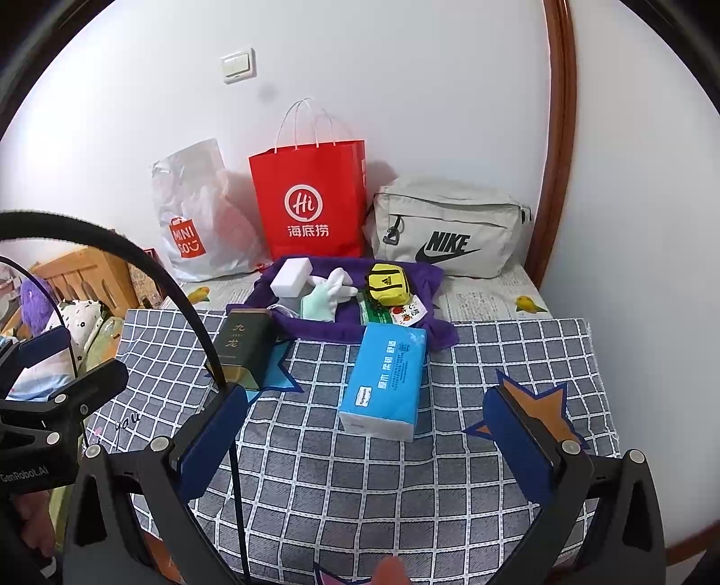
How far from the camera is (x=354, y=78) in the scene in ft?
1.568

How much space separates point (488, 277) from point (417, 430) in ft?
1.338

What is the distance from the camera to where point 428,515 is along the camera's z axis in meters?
0.233

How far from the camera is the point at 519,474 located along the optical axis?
2.71 inches

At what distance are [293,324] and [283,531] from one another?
1.029 ft

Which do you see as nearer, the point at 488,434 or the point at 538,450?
the point at 538,450

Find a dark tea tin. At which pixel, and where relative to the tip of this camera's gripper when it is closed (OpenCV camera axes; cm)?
(243, 348), offset (-17.7, 2.5, 24.0)

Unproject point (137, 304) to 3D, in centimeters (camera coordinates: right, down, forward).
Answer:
(-92.7, -0.6, 84.8)

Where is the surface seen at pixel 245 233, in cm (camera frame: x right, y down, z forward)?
(-28.2, -17.0, 58.9)

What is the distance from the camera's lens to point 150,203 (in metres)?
0.668

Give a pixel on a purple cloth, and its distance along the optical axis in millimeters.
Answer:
(432, 274), 534 millimeters

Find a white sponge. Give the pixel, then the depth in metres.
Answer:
(292, 277), 0.493 metres

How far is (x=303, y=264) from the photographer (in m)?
0.516

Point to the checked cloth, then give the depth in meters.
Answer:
(382, 486), 0.275 meters

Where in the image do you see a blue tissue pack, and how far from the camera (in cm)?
[387,382], 32.3 cm

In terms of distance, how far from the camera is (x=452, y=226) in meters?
0.542

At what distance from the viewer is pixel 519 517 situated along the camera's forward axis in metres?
0.211

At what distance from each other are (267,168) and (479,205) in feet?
1.495

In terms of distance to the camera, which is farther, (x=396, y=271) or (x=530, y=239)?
(x=530, y=239)

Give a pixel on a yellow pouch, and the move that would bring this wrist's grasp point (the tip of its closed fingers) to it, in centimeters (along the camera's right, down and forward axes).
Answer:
(389, 283), offset (4.3, -7.8, 38.1)

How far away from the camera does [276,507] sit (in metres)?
0.252

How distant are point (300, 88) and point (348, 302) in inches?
20.54

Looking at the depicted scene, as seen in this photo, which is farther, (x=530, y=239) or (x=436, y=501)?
(x=530, y=239)
